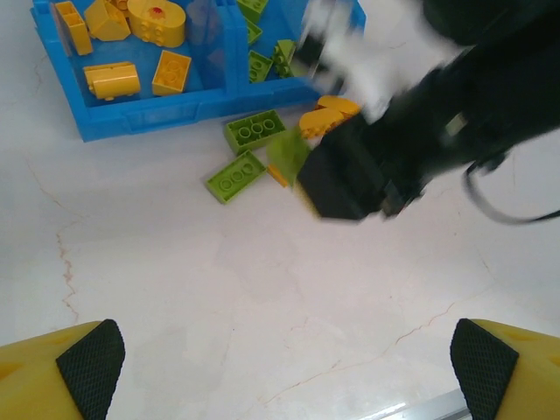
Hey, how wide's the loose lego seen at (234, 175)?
3 centimeters.
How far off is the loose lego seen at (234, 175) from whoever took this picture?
37 centimeters.
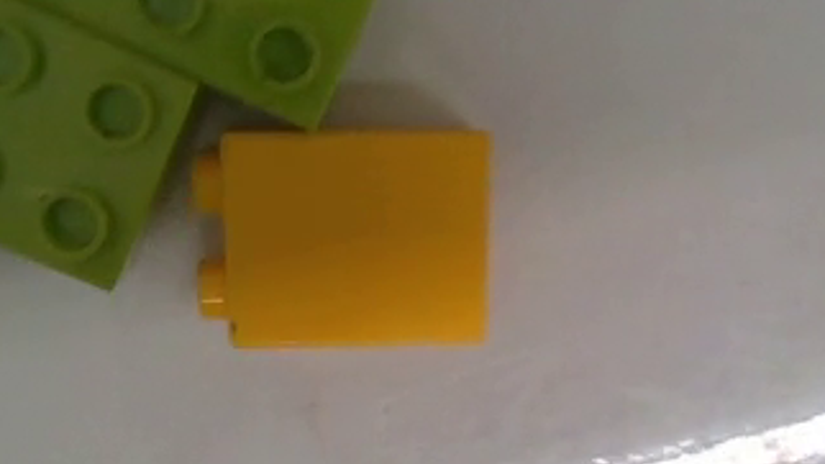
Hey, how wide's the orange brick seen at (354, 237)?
4 centimeters.
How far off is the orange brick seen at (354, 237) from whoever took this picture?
15 centimeters.
